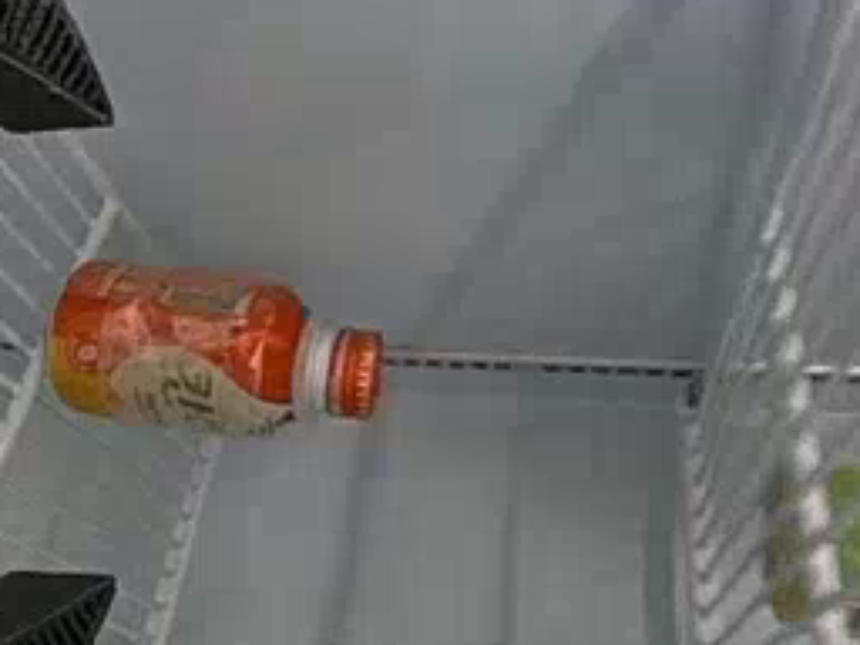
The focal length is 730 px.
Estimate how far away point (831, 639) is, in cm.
19.4
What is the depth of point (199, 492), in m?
0.445
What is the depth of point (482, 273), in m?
0.361
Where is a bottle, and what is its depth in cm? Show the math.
Pixel: (189, 347)
Endpoints: (52, 330), (382, 374)
Size in the image = sqrt((382 - 52)^2 + (374 - 330)^2) = 333 px
Physical size ≈ 12.8 cm
Depth = focal length * physical size / size in the image = 730 * 12.8 / 333 = 28.1 cm
